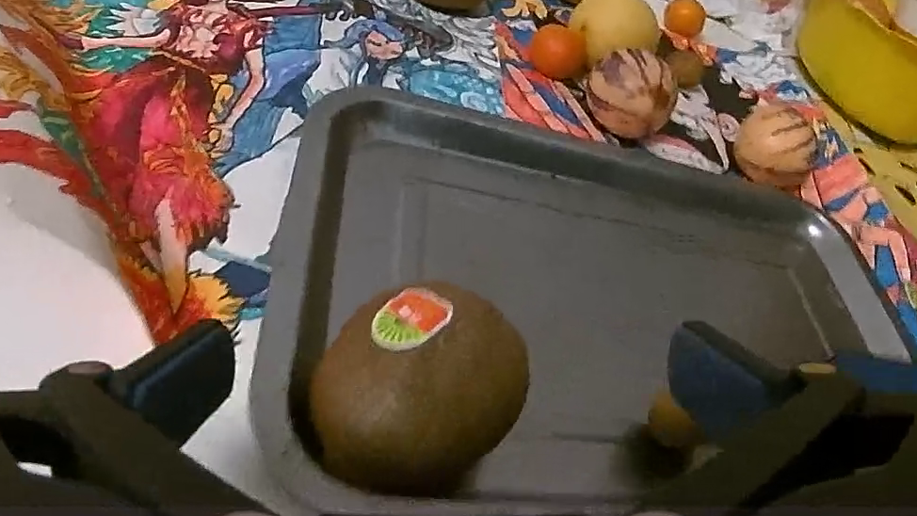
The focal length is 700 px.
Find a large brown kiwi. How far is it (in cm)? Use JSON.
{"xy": [419, 387], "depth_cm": 17.0}
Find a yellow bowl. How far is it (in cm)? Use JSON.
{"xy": [884, 61], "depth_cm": 50.2}
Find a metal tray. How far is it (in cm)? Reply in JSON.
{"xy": [595, 230], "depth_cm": 31.6}
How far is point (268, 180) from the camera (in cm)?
27.0
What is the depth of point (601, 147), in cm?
34.6
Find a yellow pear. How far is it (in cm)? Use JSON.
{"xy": [615, 26], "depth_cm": 41.0}
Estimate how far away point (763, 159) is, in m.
0.392
